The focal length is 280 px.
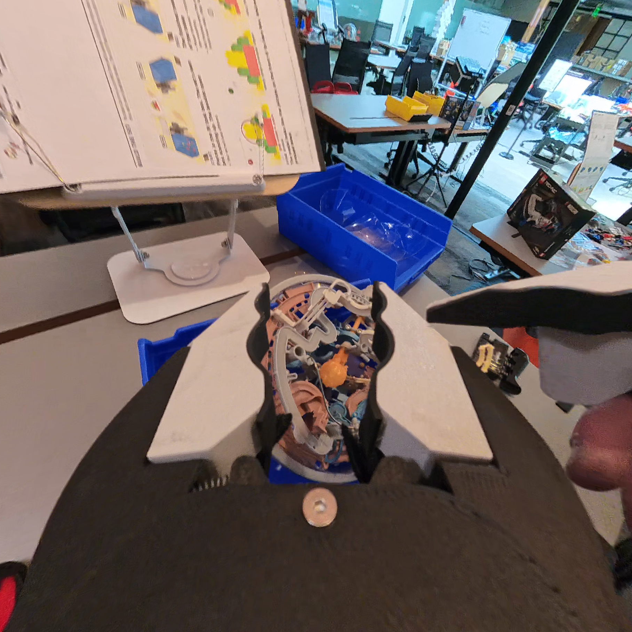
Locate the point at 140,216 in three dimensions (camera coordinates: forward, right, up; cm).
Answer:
(137.8, -84.8, 48.1)

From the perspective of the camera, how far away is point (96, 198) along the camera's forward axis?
0.304 metres

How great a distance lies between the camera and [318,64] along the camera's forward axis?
2.479 meters

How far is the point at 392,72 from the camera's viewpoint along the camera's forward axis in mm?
4447

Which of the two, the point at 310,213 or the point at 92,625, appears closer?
the point at 92,625

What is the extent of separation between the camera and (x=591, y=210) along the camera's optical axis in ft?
3.740

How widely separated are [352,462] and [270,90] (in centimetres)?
45.7

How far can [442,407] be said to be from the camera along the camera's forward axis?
0.231 feet

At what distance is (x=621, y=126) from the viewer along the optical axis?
399.7 cm

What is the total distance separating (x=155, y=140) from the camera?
311mm

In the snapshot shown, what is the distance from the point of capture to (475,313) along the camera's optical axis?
3.81 inches

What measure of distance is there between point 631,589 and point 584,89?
5810mm

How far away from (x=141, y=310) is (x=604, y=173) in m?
7.051

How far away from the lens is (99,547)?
0.049m

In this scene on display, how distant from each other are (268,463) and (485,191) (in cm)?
425.4

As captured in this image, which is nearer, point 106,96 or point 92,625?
point 92,625

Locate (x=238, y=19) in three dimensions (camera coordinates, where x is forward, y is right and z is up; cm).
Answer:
(35.0, -9.6, 37.2)

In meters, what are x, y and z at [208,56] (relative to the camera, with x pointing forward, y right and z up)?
(0.338, -0.129, 0.312)

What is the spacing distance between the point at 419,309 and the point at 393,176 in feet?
9.705

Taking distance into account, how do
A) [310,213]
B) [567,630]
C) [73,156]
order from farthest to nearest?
[310,213]
[73,156]
[567,630]

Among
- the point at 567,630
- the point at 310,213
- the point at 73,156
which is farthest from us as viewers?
the point at 310,213

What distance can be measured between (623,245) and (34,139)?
8.046 ft

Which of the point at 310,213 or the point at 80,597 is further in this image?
the point at 310,213
